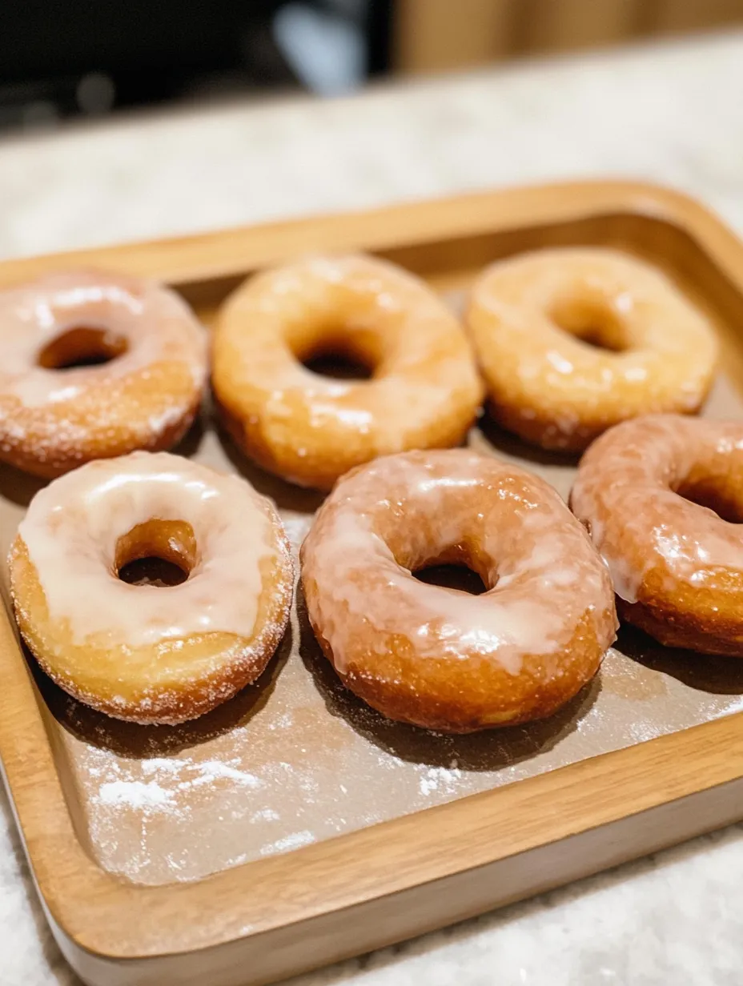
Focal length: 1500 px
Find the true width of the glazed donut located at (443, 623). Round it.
9 cm
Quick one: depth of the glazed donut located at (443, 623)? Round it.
41 cm
